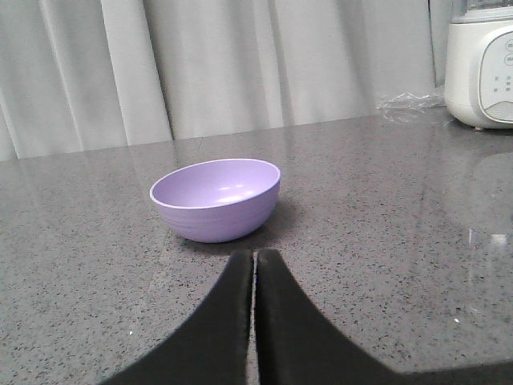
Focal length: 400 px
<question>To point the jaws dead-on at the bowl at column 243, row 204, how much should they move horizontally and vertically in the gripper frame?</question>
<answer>1.0 centimeters to the left / 7.6 centimeters down.</answer>
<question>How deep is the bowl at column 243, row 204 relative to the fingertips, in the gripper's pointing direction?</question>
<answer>Around 22.3 centimeters.</answer>
